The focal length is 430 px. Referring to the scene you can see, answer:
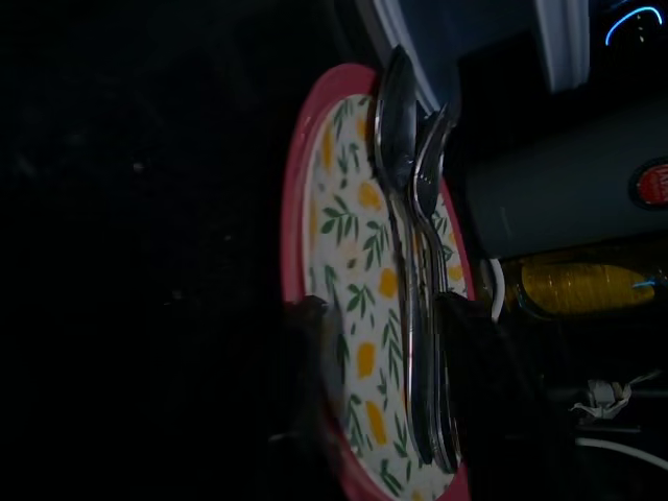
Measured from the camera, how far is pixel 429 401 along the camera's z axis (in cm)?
18.5

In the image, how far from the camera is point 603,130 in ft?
1.274

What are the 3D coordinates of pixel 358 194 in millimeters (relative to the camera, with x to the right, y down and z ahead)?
(8, -23, 176)

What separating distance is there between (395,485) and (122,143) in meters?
0.144

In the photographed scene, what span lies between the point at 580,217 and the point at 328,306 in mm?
362

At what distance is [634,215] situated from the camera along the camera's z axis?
1.267ft

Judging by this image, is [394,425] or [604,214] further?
[604,214]

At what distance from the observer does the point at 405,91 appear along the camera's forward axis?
200mm

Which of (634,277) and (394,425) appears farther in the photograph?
(634,277)

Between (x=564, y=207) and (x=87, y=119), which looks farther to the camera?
(x=564, y=207)

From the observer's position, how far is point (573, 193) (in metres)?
0.394

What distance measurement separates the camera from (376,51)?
25.9 cm

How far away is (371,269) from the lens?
184 millimetres

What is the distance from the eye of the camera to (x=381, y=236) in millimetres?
190

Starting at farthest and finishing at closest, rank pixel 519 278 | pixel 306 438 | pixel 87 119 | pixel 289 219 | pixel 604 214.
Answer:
pixel 519 278 > pixel 604 214 > pixel 289 219 > pixel 87 119 > pixel 306 438

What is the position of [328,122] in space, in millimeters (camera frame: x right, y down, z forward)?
(-4, -47, 155)

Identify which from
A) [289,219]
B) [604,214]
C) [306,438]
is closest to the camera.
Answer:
[306,438]

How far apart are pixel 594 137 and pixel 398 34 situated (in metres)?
0.231

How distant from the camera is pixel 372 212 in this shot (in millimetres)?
186

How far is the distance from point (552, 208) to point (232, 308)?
1.256 feet

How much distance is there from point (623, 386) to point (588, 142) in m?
0.375

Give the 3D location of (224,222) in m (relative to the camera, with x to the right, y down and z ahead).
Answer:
(-0.031, -0.008, 0.114)

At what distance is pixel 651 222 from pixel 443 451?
0.336 m
